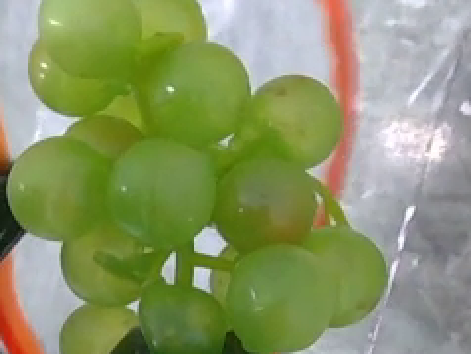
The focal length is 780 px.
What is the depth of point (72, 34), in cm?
12.7
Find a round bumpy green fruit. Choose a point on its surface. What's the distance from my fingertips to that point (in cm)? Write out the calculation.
Where the fingertips would meet: pixel (189, 345), depth ≈ 14.9 cm
Round bumpy green fruit: pixel (90, 16), depth ≈ 12.7 cm
Ahead = object depth - fingertip depth = 12.7 - 14.9 = -2.2 cm
Right of the fingertips ≈ -1.5 cm
Down from the fingertips ≈ -5.6 cm
Straight-line distance = sqrt(ahead^2 + right^2 + down^2) = sqrt((-2.2)^2 + (-1.5)^2 + (-5.6)^2) = 6.2 cm
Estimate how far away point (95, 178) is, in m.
0.136
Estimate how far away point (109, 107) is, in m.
0.144
